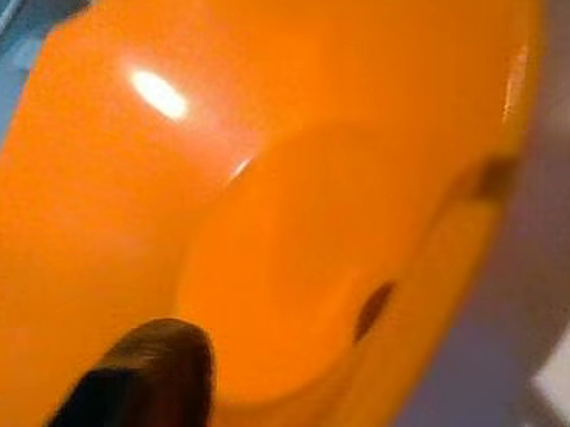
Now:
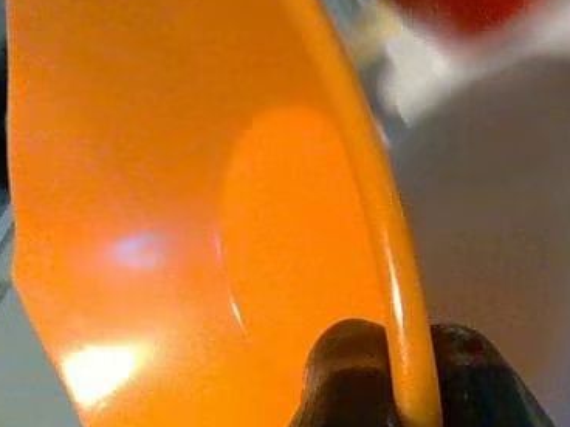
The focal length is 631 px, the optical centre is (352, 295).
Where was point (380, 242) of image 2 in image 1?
moved
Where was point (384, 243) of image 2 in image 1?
moved
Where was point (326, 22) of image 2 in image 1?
moved
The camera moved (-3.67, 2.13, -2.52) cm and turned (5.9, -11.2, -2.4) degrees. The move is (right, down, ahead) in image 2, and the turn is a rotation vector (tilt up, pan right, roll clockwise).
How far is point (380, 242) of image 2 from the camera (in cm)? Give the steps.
Match in image 1: it moved, so can't triangulate
Depth ≈ 7.3 cm
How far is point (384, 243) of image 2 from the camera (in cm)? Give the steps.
Match in image 1: it moved, so can't triangulate
Depth ≈ 7.3 cm
